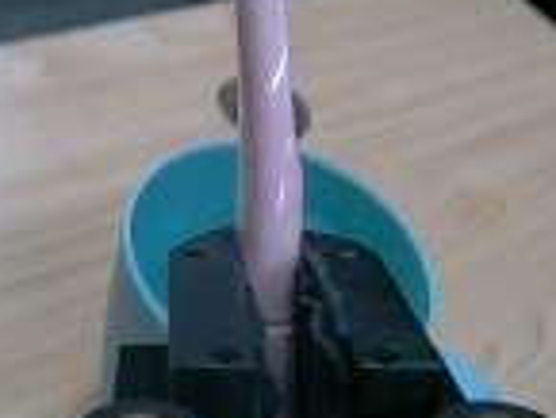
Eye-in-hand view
The 3D distance between the point at <216, 297> and the point at <531, 143> comes to 43.4 centimeters.
The point at <105, 139> appears at a camera distance of 38.7 centimeters.
Relative to the camera, the point at <423, 416> sits at a depth of 7.9 centimeters.
Of the point at <216, 297> and the point at <224, 67>, the more distant from the viewpoint is the point at <224, 67>.
